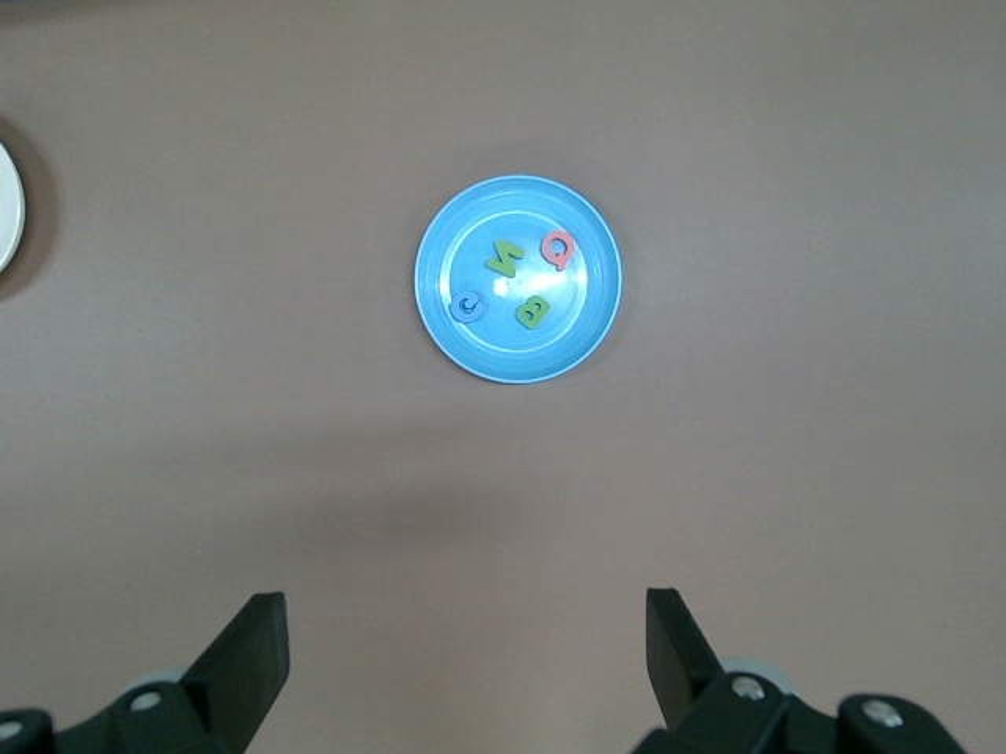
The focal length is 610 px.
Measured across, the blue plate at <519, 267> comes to 0.197 metres.
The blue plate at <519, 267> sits 0.599 metres from the camera.
